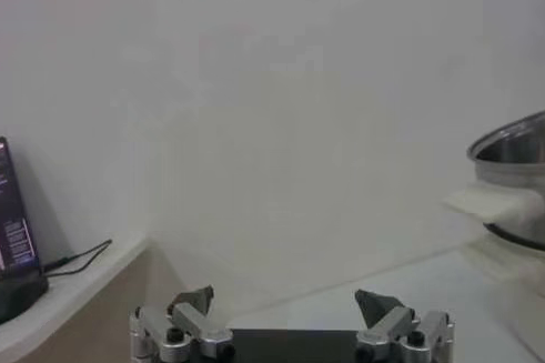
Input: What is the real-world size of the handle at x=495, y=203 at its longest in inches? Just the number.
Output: 3.2
